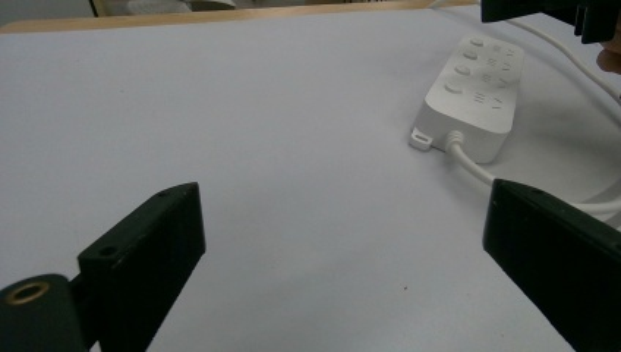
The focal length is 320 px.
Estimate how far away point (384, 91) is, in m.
0.318
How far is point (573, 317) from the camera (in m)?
0.069
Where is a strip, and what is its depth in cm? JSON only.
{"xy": [473, 96], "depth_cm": 25.8}
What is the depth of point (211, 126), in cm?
25.2
